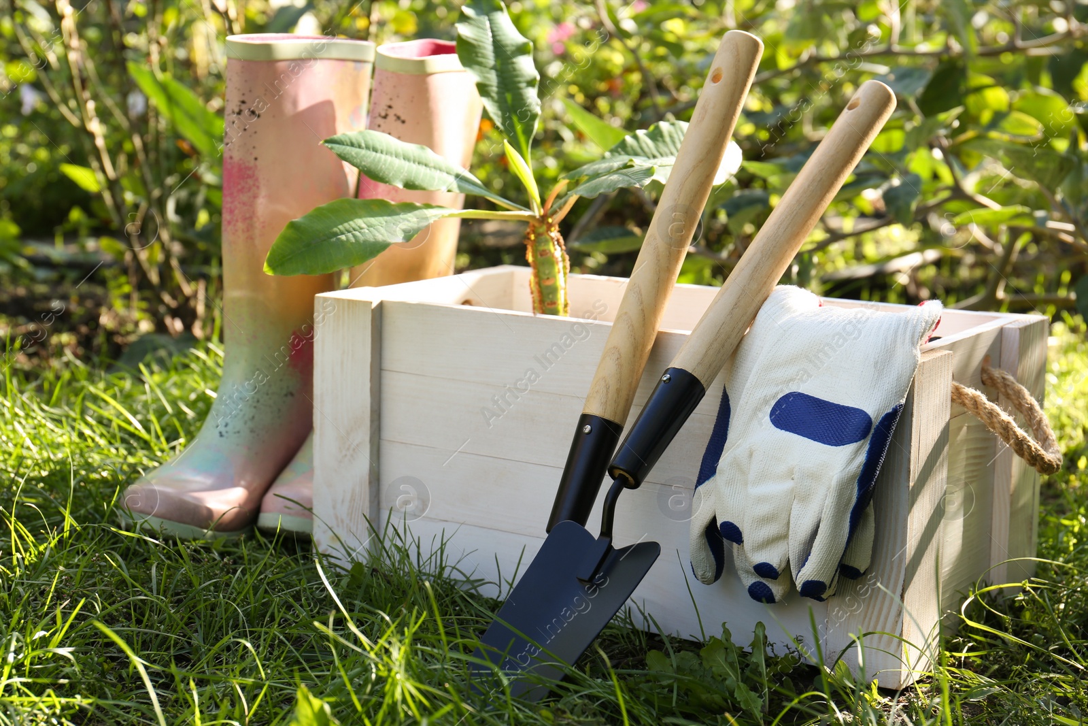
The pink rubber boot seen at column 258, row 299 or the white wooden crate seen at column 515, row 408: which one's larger? Return JSON.
Answer: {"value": "white wooden crate"}
Figure out whether the garden shovel seen at column 589, row 560 or the pink rubber boot seen at column 258, row 299 is nearer the camera. Return JSON.
Answer: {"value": "garden shovel"}
how far away is the white wooden crate seen at column 515, row 408 from the camera in this shot
Give it in mm. Return JSON.
Answer: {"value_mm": 860}
How far does the garden shovel seen at column 589, row 560 extend at its longest? Give it in mm. Return JSON.
Answer: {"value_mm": 413}
